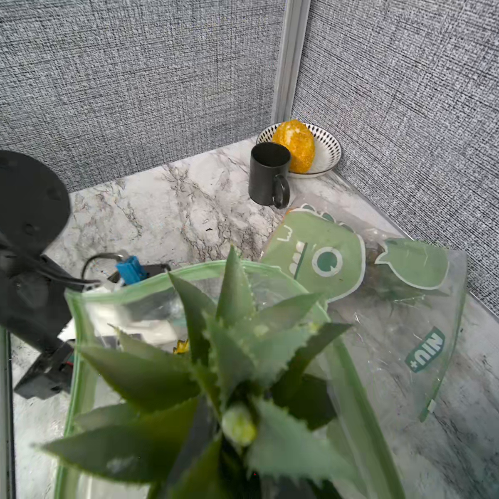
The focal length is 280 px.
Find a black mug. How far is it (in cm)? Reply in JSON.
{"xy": [270, 158], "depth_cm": 60.4}
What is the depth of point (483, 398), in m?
0.400
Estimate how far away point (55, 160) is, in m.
0.636
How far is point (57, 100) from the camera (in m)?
0.562
